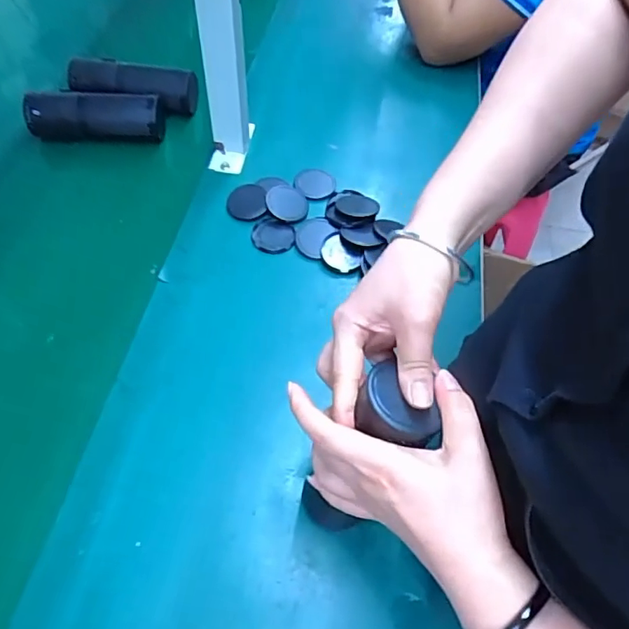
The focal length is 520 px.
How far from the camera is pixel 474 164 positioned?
0.323 meters

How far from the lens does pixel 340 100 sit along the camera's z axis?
0.826m

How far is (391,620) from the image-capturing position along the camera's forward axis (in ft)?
1.284

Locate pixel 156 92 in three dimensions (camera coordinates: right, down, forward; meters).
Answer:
(-0.211, -0.297, 0.690)

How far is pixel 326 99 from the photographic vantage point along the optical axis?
32.80 inches

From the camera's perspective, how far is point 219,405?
498 mm

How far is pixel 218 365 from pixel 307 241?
17.7 cm

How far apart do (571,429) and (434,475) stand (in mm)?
91

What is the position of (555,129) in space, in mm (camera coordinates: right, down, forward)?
(152, -116, 326)

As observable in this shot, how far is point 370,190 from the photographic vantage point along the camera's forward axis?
0.644 m

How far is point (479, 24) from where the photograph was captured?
0.740 metres

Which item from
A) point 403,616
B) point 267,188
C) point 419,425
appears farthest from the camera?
point 267,188

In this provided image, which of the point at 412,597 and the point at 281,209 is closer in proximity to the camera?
the point at 412,597

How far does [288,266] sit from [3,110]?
1.913m

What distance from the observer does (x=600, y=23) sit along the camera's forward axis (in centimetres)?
31.3

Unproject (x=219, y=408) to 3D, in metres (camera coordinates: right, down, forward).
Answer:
(-0.091, 0.090, 0.495)

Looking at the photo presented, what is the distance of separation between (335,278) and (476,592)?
1.169ft

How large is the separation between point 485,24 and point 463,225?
0.565 meters

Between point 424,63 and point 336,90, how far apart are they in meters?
0.142

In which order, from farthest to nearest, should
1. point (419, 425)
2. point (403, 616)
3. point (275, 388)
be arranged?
point (275, 388), point (403, 616), point (419, 425)

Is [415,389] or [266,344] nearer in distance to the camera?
[415,389]

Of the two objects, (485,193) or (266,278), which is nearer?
(485,193)

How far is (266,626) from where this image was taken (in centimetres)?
39.0
